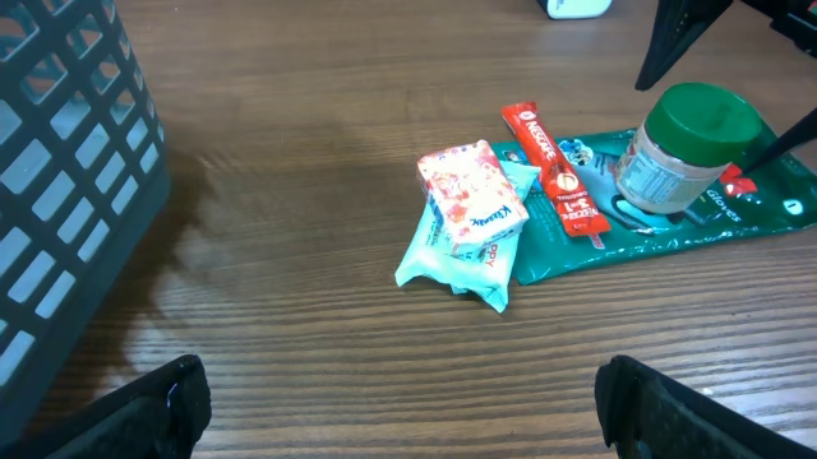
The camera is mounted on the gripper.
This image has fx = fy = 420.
<question>TCP to the green-lidded jar at (698, 129), side/vertical/depth components?</question>
<answer>right by 196 mm; up by 11 mm; forward by 209 mm</answer>
<question>How far forward, along the gripper's axis, is the green pouch at (775, 211) from the tips of the jaws?</question>
<answer>approx. 248 mm</answer>
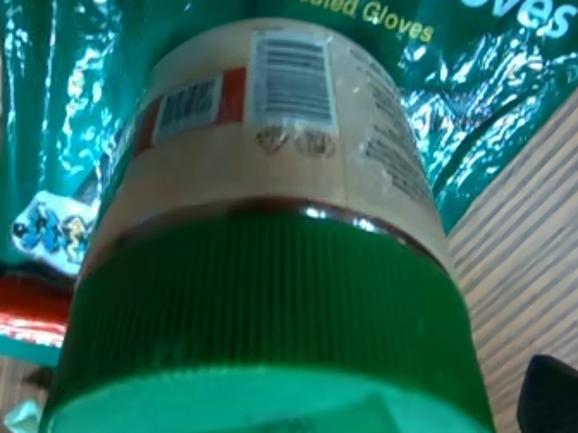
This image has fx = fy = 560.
<question>TCP to the green-lidded jar at (269, 365), side/vertical/depth components?</question>
<answer>right by 2 mm; up by 25 mm; back by 23 mm</answer>
